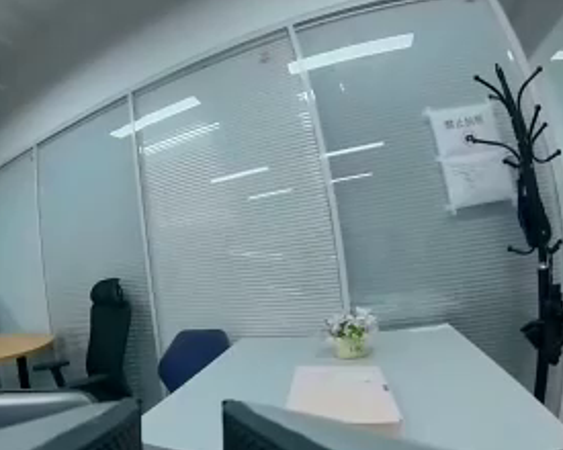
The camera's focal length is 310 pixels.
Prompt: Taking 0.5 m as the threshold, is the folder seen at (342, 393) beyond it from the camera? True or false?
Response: True

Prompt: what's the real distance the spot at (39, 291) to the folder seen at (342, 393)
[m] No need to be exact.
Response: ~2.3 m

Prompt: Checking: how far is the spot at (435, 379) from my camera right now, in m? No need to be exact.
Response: ~0.8 m

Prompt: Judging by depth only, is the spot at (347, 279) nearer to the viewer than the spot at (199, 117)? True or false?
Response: True

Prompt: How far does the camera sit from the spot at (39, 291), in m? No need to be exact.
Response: ~1.9 m

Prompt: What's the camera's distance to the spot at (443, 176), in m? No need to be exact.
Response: ~1.4 m

